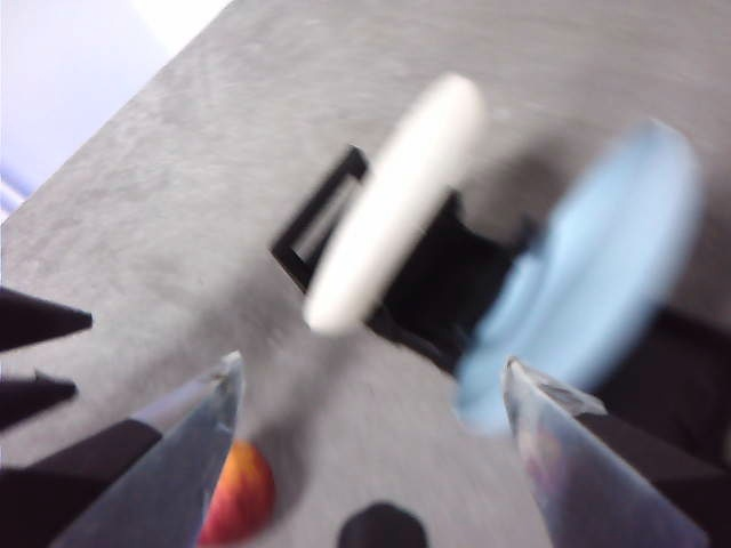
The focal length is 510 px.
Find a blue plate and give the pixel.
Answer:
(583, 275)

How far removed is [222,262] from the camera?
51.9 cm

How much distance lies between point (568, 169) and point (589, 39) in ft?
0.57

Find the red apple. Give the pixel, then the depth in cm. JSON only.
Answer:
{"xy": [241, 497], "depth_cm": 33.7}

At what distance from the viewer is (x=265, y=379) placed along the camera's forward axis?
43.8 cm

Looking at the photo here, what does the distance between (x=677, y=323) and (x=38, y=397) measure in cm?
38.3

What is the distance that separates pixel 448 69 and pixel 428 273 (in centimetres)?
27.1

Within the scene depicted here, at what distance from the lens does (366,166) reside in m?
0.45

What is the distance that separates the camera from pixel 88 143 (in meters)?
0.70

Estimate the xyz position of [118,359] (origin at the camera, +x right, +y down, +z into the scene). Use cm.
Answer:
(-24.4, 8.3, 49.2)

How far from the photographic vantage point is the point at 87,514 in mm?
70

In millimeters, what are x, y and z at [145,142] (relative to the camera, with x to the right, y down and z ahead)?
(-292, -166, 660)

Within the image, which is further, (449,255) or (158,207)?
(158,207)

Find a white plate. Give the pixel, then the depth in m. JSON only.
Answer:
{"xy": [394, 200], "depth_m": 0.270}

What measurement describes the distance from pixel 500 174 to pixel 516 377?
0.38 m

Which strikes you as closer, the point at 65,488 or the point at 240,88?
the point at 65,488

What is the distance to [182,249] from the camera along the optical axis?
544 millimetres

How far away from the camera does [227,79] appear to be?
0.68 metres

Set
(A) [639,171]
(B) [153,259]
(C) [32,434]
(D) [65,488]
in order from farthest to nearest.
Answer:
(B) [153,259]
(C) [32,434]
(A) [639,171]
(D) [65,488]

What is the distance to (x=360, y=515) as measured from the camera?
1.176ft

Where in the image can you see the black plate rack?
[332, 223]
